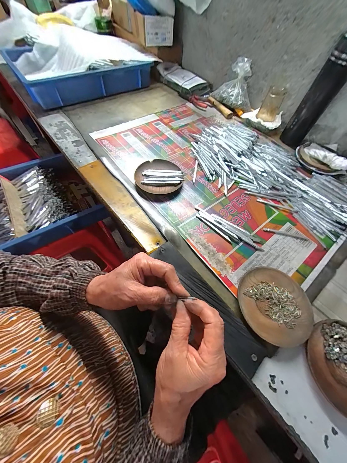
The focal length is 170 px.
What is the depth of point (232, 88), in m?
0.545
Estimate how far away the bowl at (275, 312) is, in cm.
27.4
